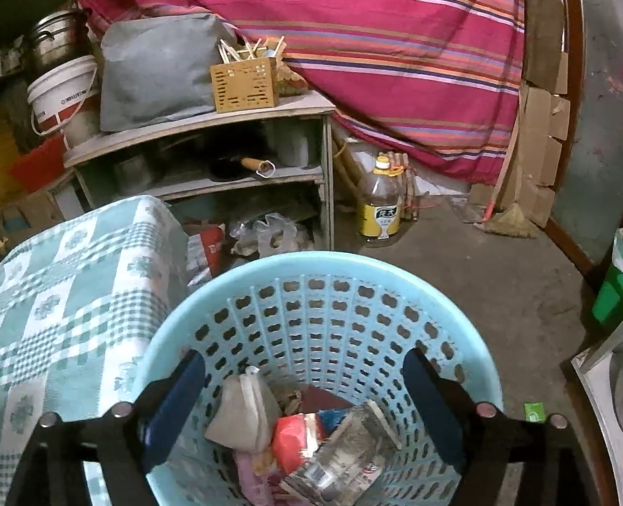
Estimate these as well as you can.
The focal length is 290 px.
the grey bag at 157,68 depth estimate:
56.5 cm
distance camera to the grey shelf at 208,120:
59.4 cm
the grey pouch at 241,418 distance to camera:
23.2 cm
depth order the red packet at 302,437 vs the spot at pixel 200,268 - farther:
the spot at pixel 200,268
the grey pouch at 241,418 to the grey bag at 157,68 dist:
80.6 cm
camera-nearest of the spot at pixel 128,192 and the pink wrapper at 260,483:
the pink wrapper at 260,483
